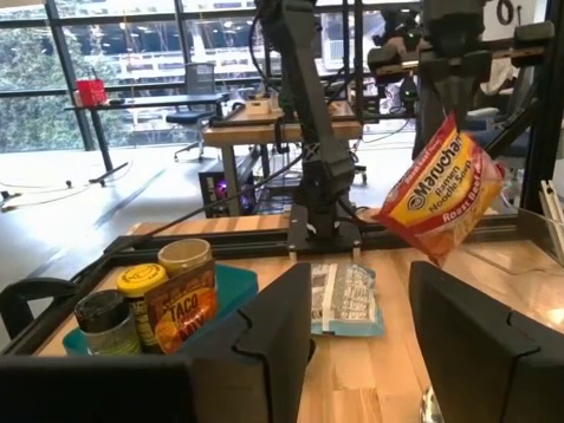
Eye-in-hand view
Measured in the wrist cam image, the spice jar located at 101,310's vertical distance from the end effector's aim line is 6.0 inches down.
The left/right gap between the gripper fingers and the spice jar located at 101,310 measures 9.0 inches to the left.
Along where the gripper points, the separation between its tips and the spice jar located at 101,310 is 8.2 inches.
